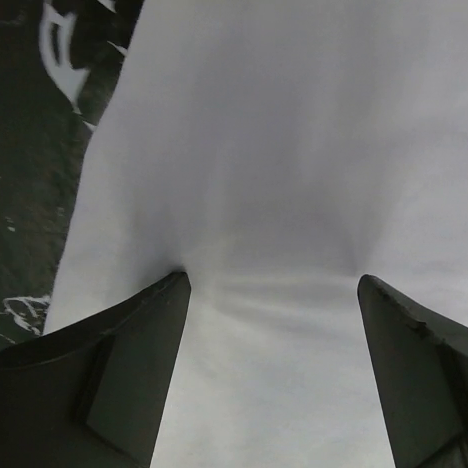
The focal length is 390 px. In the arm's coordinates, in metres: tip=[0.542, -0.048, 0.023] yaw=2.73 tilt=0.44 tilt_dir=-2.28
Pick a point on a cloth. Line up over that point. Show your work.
Cloth: at (298, 142)
Going straight down, the gripper lands at: (269, 272)
Gap right in the image: about 0.010 m
Gap up in the image: about 0.052 m
Image right, in the arm's axes = (cos(yaw), sin(yaw)) = (cos(2.73), sin(2.73)) = (-0.916, 0.400)
Image up, in the arm's axes = (-sin(yaw), cos(yaw)) = (-0.400, -0.916)
Move = gap right * image right + gap up * image up = 0.010 * (-0.916, 0.400) + 0.052 * (-0.400, -0.916) = (-0.030, -0.044) m
Goal = tip + move = (0.542, -0.048) + (-0.030, -0.044) = (0.512, -0.092) m
Distance to move = sqrt((-0.030)^2 + (-0.044)^2) = 0.053 m
Lined up before moving (within 0.02 m)? 0.053 >= 0.02, so no
